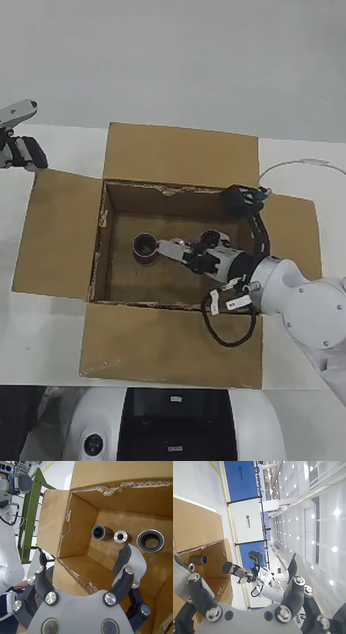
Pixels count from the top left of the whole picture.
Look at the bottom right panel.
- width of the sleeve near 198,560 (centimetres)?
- 5.2 centimetres.
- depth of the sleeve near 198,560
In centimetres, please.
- 43.1 centimetres.
